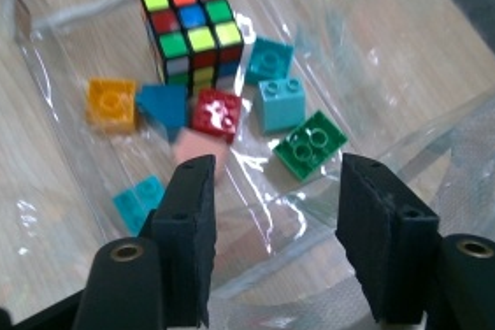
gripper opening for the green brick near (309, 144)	3.0 cm
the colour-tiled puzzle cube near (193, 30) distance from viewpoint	24.5 cm
